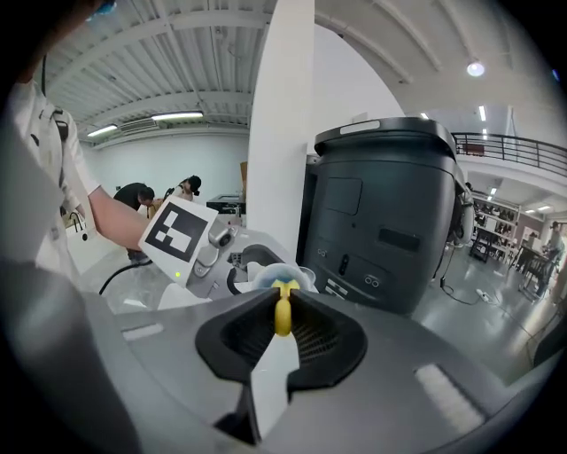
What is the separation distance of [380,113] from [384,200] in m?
2.124

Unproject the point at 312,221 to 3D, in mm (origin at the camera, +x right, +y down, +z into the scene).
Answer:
(127, 0, 630)

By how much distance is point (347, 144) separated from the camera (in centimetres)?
40.3

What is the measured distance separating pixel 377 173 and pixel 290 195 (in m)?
0.341

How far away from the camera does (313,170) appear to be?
0.826 meters

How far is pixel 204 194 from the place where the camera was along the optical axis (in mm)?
3336

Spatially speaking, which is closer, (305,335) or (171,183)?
(305,335)

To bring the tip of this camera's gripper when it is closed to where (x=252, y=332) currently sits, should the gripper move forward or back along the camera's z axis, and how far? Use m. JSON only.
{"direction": "back", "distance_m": 0.036}

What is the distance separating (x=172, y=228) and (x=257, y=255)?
11.8cm

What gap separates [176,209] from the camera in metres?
0.122

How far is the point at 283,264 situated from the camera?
0.174m

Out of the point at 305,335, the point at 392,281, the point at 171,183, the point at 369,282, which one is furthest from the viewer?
the point at 171,183

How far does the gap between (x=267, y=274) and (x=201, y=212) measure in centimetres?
11.2

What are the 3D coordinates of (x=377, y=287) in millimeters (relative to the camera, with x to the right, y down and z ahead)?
(296, 214, 354)

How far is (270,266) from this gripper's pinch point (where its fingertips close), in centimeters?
6.6

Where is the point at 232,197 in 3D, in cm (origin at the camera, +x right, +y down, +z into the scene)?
(-88.2, -39.9, 211.8)

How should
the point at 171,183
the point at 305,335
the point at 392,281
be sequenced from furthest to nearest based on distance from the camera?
the point at 171,183 → the point at 392,281 → the point at 305,335

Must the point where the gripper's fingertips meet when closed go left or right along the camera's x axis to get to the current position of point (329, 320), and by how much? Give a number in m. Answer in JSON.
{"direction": "right", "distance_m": 0.030}

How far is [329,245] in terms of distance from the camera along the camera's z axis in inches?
20.50

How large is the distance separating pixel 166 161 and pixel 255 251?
4.432 m

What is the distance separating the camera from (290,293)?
10.2 cm

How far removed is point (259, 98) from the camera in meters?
0.405

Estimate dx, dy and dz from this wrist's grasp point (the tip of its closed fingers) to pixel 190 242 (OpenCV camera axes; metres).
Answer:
(-0.092, -0.031, 0.016)

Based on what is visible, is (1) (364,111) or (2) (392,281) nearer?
(2) (392,281)

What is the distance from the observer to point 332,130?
0.384m

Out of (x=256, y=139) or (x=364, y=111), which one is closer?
(x=256, y=139)

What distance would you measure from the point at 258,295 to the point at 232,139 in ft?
13.389
